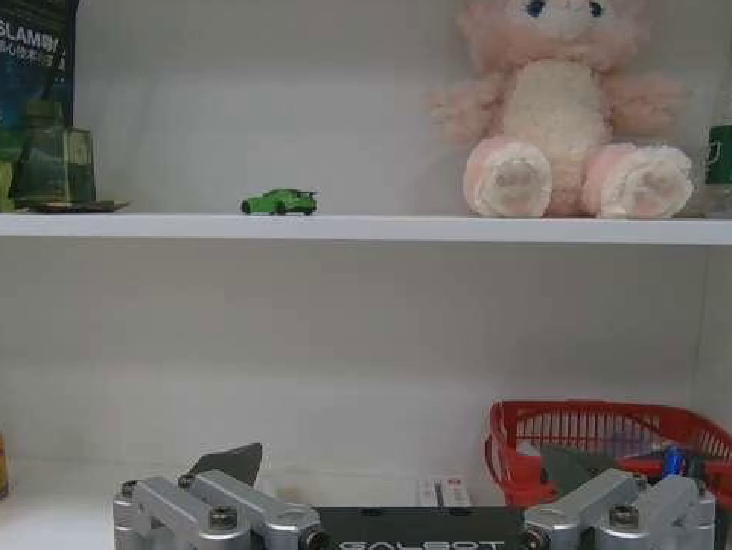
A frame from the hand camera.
the spot at pixel (26, 340) distance to camera (centimeters): 80.9
the spot at pixel (591, 244) distance to camera (centimeters): 71.9
the spot at pixel (442, 296) distance to camera (centimeters): 74.3
